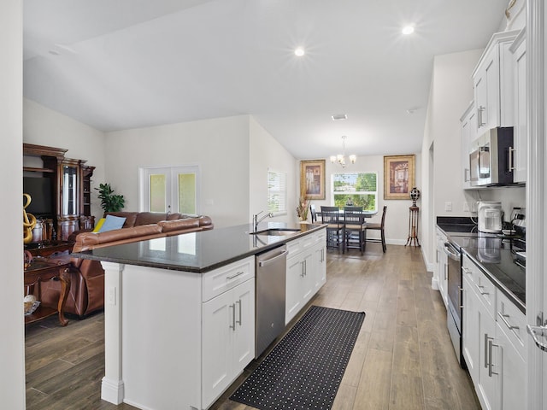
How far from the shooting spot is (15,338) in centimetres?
77

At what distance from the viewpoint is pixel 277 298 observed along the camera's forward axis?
97.0 inches

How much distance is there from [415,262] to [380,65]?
11.6 feet

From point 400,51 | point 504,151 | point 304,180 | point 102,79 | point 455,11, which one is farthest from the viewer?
point 304,180

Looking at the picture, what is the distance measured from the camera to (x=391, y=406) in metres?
1.80

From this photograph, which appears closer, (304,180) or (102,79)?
(102,79)

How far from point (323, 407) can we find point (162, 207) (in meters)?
6.32

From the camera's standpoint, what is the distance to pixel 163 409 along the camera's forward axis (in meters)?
1.69

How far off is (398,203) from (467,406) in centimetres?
673

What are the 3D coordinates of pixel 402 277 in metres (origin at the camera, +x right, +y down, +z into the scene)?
(2.00, 1.11, 4.66)

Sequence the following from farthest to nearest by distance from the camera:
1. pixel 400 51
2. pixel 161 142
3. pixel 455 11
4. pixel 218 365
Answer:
1. pixel 161 142
2. pixel 400 51
3. pixel 455 11
4. pixel 218 365

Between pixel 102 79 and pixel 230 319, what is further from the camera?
pixel 102 79

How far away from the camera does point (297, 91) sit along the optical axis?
5.08 meters

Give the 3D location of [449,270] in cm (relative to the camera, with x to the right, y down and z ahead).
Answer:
(153, 57, 262)

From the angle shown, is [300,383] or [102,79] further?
[102,79]

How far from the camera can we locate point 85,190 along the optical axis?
7195 millimetres

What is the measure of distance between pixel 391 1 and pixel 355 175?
5688mm

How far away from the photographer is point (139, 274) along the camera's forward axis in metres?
1.76

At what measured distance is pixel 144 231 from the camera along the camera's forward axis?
3.34 metres

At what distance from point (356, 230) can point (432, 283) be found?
2.72 m

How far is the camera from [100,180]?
764 cm

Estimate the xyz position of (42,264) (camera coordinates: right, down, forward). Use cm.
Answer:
(-229, 59, 299)

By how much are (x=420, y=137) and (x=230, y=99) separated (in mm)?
4304
